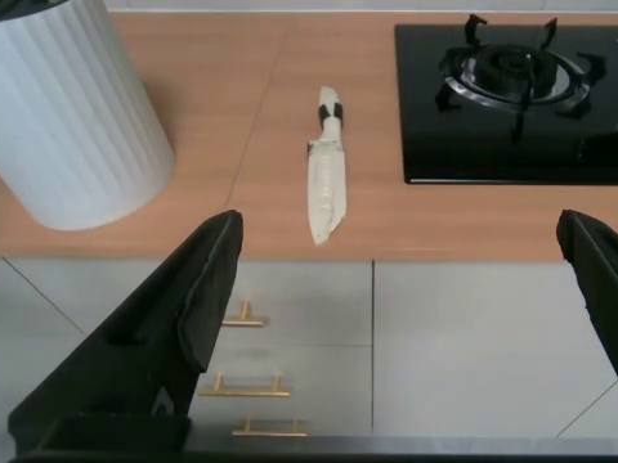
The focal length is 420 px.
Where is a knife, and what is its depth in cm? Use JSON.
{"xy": [327, 167], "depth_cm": 48.2}
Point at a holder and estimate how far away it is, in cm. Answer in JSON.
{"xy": [58, 116], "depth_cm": 35.8}
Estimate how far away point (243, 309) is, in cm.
52.9
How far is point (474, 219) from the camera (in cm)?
45.4
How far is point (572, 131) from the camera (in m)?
0.553
